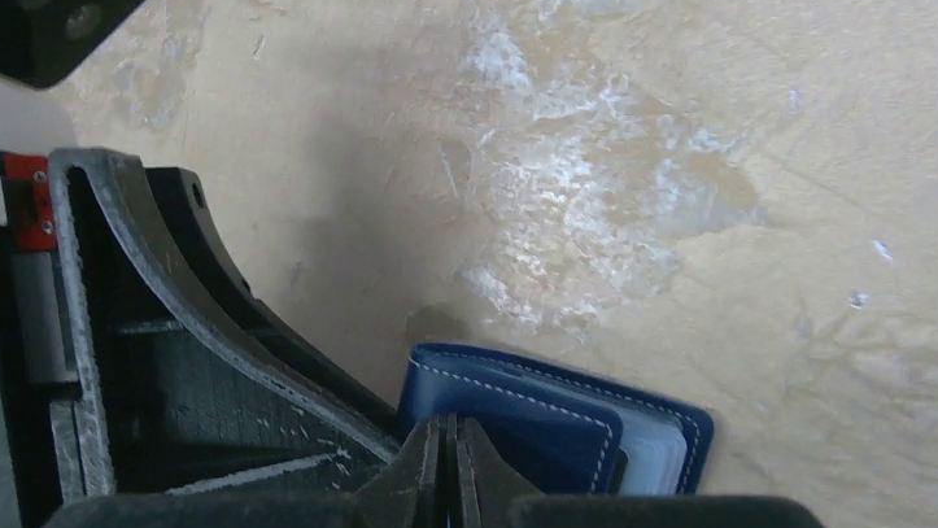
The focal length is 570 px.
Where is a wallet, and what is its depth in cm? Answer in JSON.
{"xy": [593, 436], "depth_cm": 14.1}
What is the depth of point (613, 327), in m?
0.17
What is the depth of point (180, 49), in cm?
24.2
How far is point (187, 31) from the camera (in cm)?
24.1
